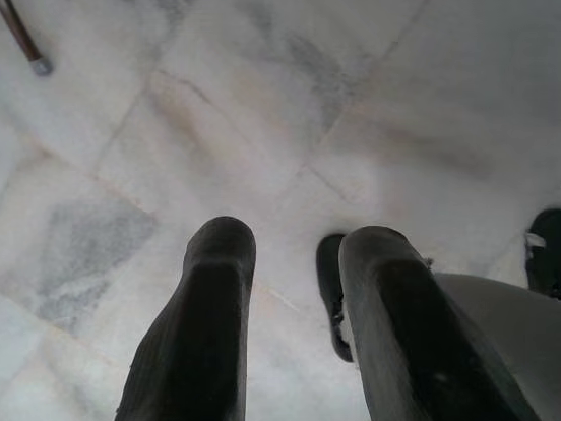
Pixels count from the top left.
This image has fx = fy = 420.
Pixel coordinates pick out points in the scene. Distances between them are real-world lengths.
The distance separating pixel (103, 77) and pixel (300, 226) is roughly 37.1 centimetres.
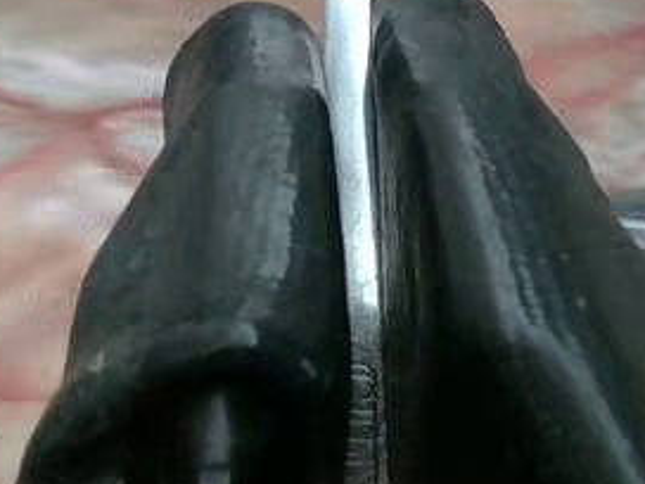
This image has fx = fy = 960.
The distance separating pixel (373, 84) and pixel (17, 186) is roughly 28.2 centimetres.
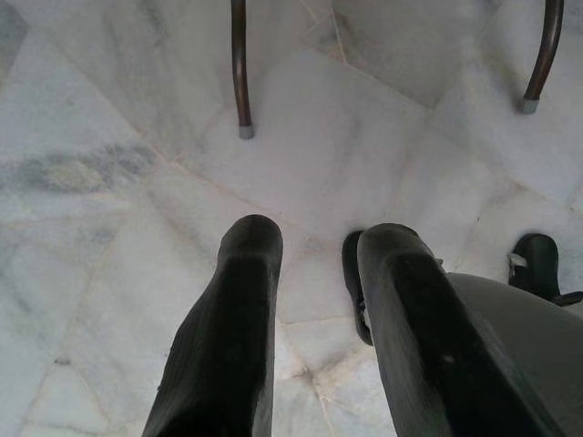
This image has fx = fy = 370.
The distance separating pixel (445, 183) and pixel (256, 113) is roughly 33.4 centimetres.
